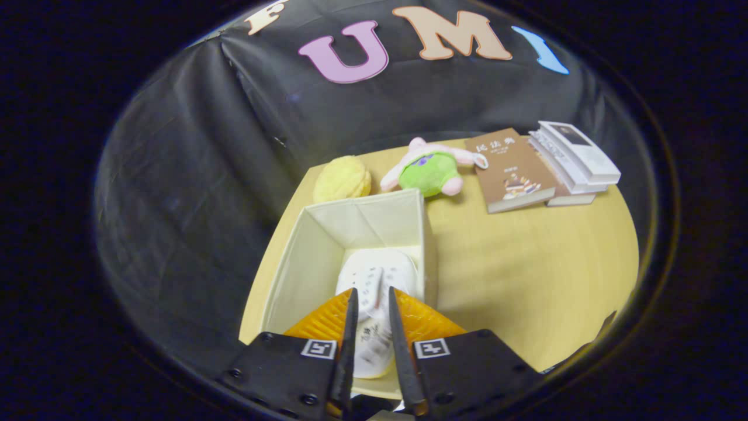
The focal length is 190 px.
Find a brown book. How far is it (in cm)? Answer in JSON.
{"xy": [513, 172], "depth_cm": 33.5}
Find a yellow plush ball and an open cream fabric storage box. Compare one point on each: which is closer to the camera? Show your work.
Yellow plush ball: pixel (342, 178), depth ≈ 44.6 cm
Open cream fabric storage box: pixel (304, 257), depth ≈ 28.5 cm
Compare the depths: 28.5 < 44.6
Closer: open cream fabric storage box
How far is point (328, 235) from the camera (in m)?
0.35
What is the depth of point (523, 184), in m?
0.30
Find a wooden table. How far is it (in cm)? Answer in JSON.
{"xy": [525, 263], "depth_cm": 26.6}
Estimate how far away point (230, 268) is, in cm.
53.3
